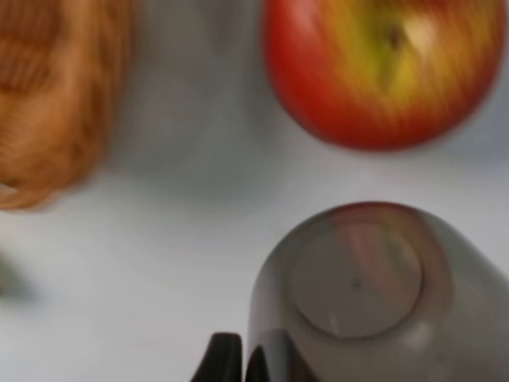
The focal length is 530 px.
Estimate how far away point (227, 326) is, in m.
0.259
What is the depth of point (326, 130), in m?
0.170
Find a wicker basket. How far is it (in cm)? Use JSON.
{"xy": [36, 66], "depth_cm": 21.0}
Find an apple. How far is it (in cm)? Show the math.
Location: (373, 74)
Edge pixels: (269, 74), (497, 74)
Span in pixels = 497 − 269 = 228 px
Actual span ≈ 6.8 cm
Distance = focal length × actual span / span in pixels = 530 × 6.8 / 228 = 15.8 cm
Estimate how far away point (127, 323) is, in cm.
26.3
